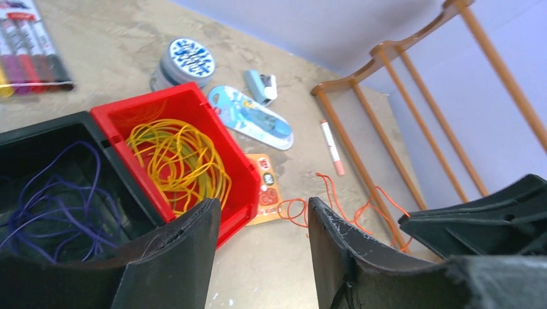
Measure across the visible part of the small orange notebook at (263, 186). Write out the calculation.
Physical size ~ 10.9 cm
Endpoints: (263, 153), (264, 222)
Size in pixels = sqrt((264 - 263)**2 + (222 - 153)**2) = 69 px
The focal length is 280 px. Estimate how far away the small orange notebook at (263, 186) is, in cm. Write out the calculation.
Depth = focal length * physical size / size in pixels = 280 * 10.9 / 69 = 44.2 cm
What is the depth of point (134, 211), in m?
0.245
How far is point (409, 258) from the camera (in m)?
0.071
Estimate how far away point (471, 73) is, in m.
0.736
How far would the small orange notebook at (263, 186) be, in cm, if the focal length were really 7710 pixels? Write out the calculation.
Depth = focal length * physical size / size in pixels = 7710 * 10.9 / 69 = 1218.0 cm
